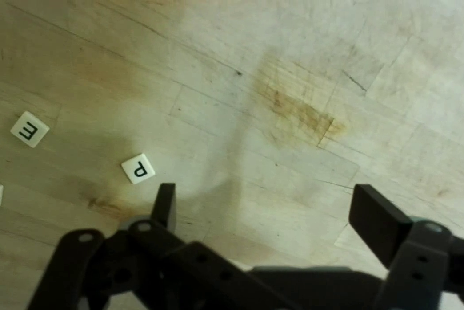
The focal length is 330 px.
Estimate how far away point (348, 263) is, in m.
0.287
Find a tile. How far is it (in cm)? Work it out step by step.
Location: (29, 129)
Edges: (21, 140), (38, 118)
Apparent size = √((38 − 21)² + (140 − 118)²) = 28 px
True size ≈ 2.0 cm
Distance from the camera = focal length × true size ÷ apparent size = 330 × 2.0 ÷ 28 = 23.6 cm
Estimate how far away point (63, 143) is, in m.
0.231
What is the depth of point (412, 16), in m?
0.213
